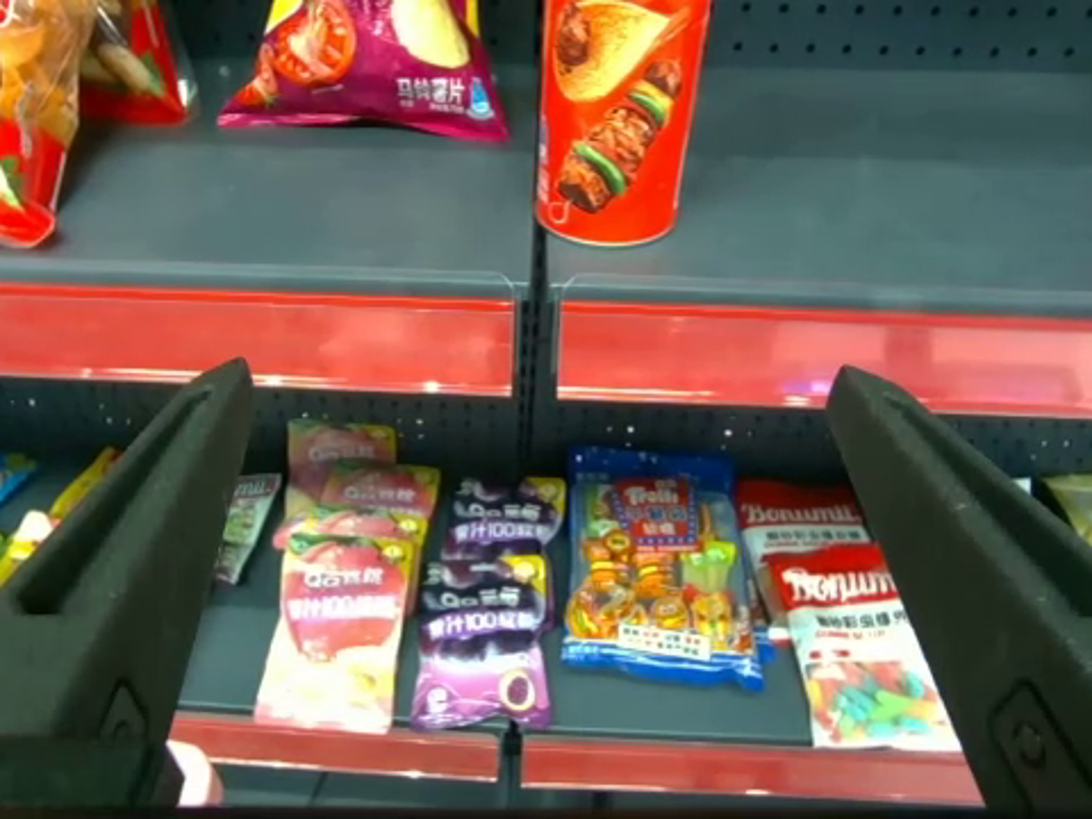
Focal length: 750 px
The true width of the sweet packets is 0.114 m.
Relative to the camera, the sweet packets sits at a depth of 0.647 m.
